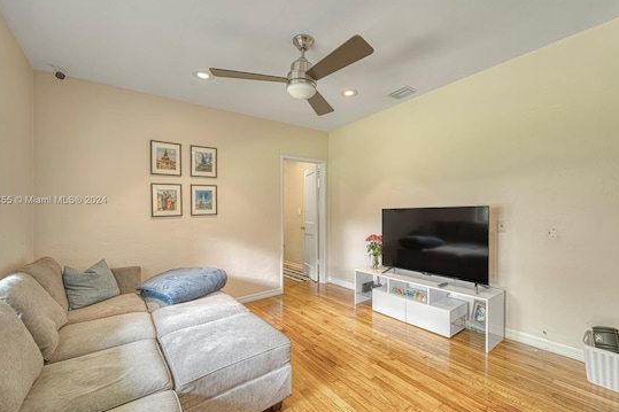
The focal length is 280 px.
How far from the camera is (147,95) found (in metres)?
3.22

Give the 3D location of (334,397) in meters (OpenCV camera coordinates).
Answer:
(0.18, 1.28, 1.89)

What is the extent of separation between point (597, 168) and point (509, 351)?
1.64 metres

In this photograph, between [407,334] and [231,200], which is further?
[231,200]

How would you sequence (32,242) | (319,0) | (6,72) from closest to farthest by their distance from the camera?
(319,0), (6,72), (32,242)

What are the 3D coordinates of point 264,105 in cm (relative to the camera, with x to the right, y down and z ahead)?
(-54, -125, 347)

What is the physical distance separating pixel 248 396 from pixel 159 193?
2463 mm

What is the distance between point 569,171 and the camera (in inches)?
83.3

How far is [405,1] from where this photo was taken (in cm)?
169

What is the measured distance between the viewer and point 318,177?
475 cm

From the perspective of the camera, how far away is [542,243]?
2.27 metres

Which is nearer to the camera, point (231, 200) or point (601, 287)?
point (601, 287)

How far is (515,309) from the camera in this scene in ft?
8.04

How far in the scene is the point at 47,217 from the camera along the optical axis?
2792 millimetres

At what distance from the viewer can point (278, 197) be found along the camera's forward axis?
13.5ft

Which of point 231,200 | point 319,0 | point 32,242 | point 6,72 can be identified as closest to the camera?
point 319,0

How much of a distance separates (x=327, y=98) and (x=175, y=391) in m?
2.93

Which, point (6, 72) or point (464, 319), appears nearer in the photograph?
point (6, 72)

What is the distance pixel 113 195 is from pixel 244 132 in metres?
1.66

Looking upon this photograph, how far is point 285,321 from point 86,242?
2158mm

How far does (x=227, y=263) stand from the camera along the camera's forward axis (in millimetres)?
3737

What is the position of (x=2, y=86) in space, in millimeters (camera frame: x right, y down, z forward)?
(-2078, -817, 2039)

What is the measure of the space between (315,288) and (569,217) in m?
3.25
